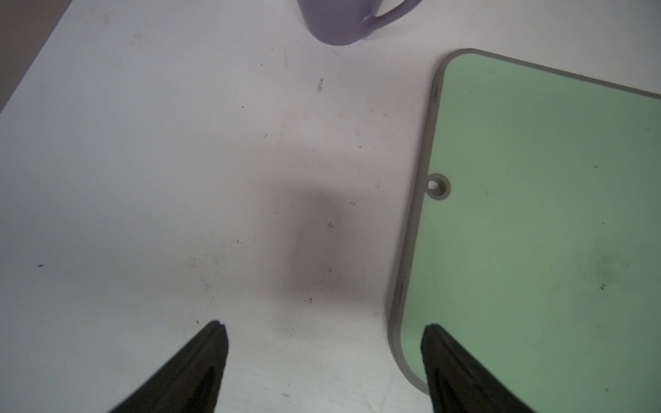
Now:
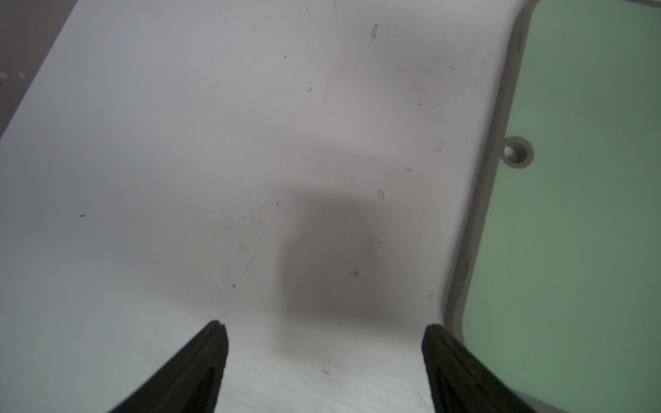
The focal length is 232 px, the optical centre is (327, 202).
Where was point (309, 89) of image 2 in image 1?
[264, 135]
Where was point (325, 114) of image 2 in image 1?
[280, 157]
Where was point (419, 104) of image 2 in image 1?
[360, 147]
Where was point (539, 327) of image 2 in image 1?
[462, 333]
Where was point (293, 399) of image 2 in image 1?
out of view
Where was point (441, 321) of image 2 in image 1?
[386, 336]
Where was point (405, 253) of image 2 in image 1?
[352, 278]
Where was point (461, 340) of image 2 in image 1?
[400, 351]
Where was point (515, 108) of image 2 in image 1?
[435, 150]
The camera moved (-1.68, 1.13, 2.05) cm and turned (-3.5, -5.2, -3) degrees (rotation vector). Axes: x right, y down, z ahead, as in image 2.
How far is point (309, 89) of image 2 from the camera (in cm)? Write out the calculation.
Match in image 1: (264, 135)
Lens distortion: small
Without the rotation = (264, 135) rotated by (3.5, 5.2, 3) degrees = (289, 118)
Shift in y = 118 − 89 = 29 px
Pixels from centre = 118 − 202 = -84 px
Depth = (focal length × move down − pixels from centre × move ahead) / shift = (232 × 1.13 − (-84) × 2.05) / 29 = (262.16 − (-172.2)) / 29 = 434.36 / 29 = 15.0 cm
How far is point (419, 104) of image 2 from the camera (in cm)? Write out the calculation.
Match in image 1: (360, 147)
Lens distortion: small
Without the rotation = (360, 147) rotated by (3.5, 5.2, 3) degrees = (386, 133)
Shift in x = 386 − 419 = -33 px
Pixels from centre = 386 − 327 = 59 px
Depth = (focal length × move right − pixels from centre × move ahead) / shift = (232 × (-1.68) − 59 × 2.05) / (-33) = (-389.76 − 120.95) / (-33) = -510.71 / (-33) = 15.5 cm
